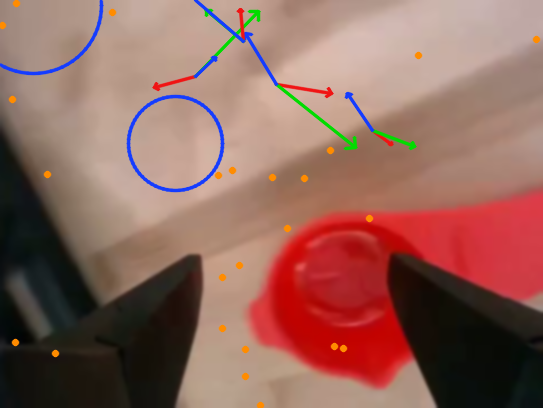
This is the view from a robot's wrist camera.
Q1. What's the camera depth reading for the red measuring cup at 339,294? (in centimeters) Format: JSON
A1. {"result_cm": 15.3}

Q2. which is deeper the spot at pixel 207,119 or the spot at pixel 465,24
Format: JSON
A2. {"result": "spot at pixel 207,119"}

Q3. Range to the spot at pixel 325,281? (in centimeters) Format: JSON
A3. {"result_cm": 15.5}

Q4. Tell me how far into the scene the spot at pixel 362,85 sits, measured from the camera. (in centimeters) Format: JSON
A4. {"result_cm": 14.4}

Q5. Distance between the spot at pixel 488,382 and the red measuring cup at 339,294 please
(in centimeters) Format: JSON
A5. {"result_cm": 8.8}

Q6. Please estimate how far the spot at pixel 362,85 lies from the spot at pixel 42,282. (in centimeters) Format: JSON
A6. {"result_cm": 18.3}

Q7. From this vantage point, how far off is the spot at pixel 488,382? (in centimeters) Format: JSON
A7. {"result_cm": 6.7}

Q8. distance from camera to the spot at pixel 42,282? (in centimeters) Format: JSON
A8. {"result_cm": 18.7}

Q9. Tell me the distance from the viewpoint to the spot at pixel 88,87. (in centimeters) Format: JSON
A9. {"result_cm": 17.1}

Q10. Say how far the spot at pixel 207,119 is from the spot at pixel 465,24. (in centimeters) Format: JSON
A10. {"result_cm": 10.5}

